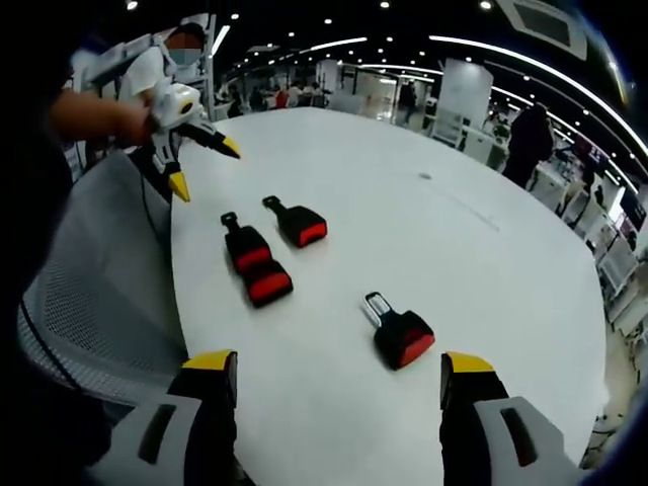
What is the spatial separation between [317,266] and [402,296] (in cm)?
11.7

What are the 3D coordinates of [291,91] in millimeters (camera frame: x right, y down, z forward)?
(-854, -3536, 3758)

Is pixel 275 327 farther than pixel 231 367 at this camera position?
Yes

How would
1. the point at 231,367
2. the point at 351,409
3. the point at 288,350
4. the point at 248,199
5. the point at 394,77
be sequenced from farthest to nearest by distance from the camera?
the point at 394,77 > the point at 248,199 > the point at 288,350 > the point at 351,409 > the point at 231,367

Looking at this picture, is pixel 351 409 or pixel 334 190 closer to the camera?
pixel 351 409

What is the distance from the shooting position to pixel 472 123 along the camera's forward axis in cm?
291.3

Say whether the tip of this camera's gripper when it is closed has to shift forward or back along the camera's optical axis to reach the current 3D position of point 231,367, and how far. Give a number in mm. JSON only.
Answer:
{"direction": "back", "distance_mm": 33}

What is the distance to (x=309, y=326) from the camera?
0.727 feet

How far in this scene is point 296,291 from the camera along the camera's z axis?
0.833 feet

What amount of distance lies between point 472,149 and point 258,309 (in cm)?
415.3

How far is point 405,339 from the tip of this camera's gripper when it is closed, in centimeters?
9.4

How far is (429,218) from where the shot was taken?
0.385 metres

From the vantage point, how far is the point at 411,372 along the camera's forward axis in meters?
0.185

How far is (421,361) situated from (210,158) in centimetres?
78.1

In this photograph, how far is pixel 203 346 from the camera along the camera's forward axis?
189 millimetres

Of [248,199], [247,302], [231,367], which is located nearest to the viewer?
[231,367]

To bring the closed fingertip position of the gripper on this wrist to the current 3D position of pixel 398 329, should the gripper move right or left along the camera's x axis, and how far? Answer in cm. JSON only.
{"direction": "right", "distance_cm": 6.4}

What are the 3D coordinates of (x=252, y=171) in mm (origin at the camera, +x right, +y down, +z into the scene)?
(-199, -205, 504)

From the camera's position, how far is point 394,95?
3.710 meters

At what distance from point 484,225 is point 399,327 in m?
0.366

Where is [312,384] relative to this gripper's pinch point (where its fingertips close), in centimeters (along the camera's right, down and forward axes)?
(-2.0, 6.6, 5.0)

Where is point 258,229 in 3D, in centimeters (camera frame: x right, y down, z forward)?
(-11.5, -3.5, 33.5)

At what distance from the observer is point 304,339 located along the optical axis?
0.210 meters

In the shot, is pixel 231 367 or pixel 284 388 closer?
pixel 231 367

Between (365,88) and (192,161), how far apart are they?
4889mm

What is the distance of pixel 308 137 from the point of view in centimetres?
76.5

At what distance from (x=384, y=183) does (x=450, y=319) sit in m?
0.347
